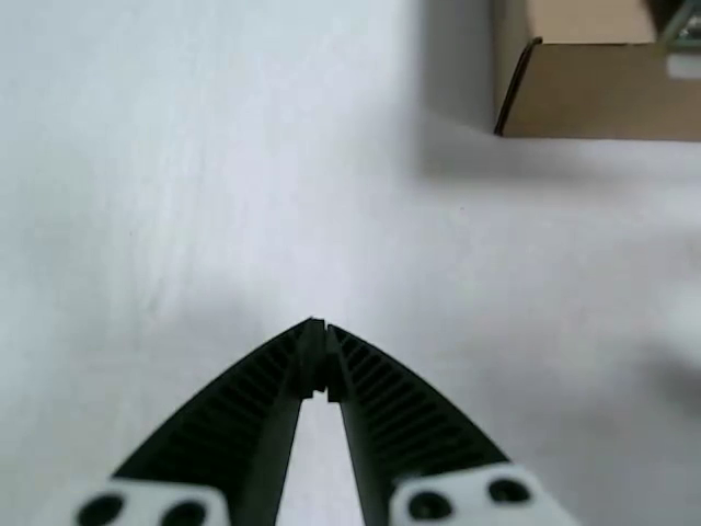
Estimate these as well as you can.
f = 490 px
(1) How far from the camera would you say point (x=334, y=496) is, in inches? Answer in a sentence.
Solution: The depth of point (x=334, y=496) is 6.3 inches.
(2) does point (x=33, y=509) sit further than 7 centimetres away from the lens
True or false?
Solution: True.
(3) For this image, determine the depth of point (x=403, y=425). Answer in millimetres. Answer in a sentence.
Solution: The camera is separated from point (x=403, y=425) by 94 millimetres.
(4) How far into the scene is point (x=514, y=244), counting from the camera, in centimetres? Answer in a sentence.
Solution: Point (x=514, y=244) sits 18.5 centimetres from the camera.
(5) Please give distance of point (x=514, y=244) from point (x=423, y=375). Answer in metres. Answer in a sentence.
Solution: From point (x=514, y=244) to point (x=423, y=375) it is 0.060 metres.
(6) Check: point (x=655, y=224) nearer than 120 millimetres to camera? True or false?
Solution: False.
